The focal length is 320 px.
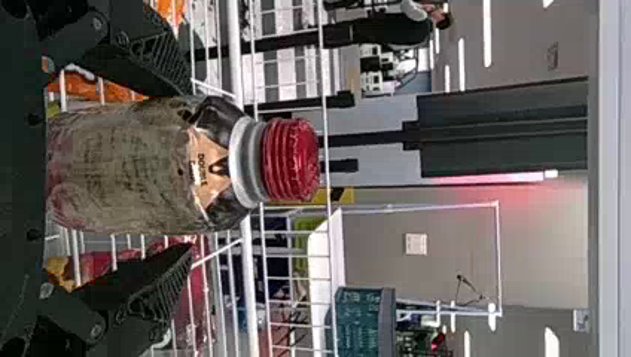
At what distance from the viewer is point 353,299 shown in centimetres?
133.6

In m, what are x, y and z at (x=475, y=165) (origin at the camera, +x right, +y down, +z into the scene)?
(0.613, -0.044, 1.231)

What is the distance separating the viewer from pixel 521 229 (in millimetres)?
1809

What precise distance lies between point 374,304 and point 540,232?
1.158 m

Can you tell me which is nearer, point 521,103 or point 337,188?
point 521,103

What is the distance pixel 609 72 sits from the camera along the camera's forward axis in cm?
27.3

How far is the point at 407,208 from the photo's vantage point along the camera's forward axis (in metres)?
1.696

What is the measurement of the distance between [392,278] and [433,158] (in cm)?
102.2

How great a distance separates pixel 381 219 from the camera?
201.1cm

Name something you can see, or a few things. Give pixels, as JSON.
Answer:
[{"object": "red cap", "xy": [292, 159]}]

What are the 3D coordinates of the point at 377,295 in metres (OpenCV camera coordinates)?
(0.261, 0.501, 1.362)

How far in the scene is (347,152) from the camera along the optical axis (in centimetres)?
206.0

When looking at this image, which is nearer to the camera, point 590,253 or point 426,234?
point 590,253

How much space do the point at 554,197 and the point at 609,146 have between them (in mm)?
1828

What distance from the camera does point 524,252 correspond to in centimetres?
180.8

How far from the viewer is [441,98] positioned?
1.282 m

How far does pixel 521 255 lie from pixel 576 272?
282 millimetres

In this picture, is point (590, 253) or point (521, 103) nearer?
point (590, 253)
